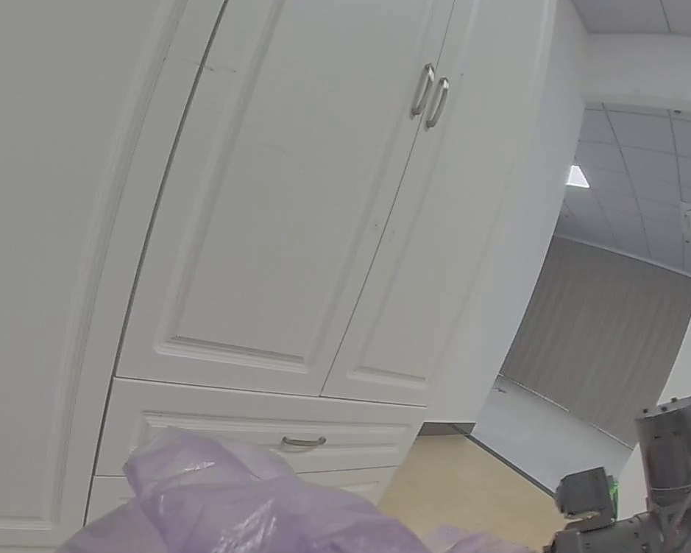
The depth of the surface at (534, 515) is 64.3 in.
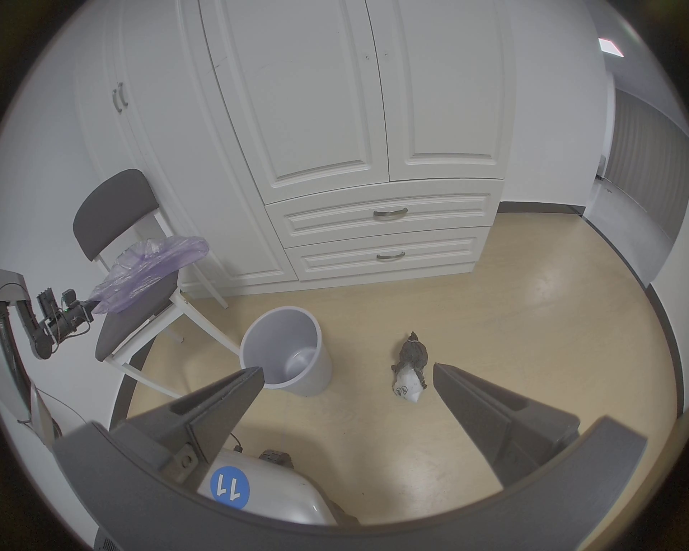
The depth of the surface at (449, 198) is 20.6 in.
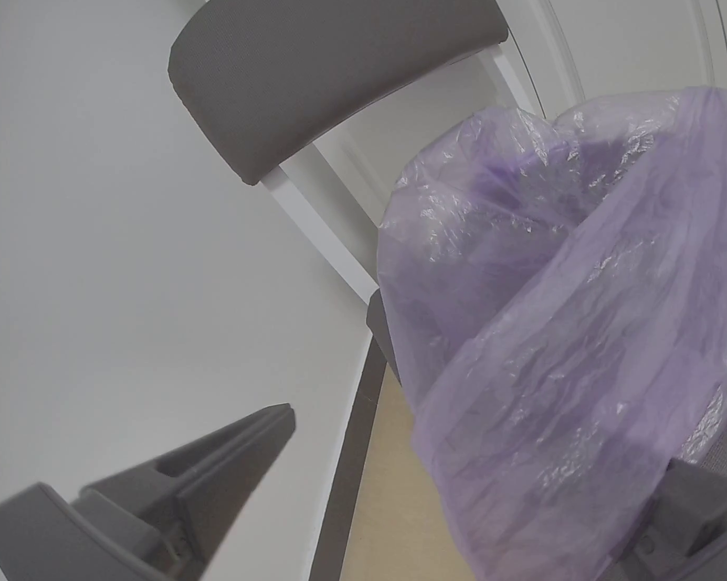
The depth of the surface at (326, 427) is 24.4 in.
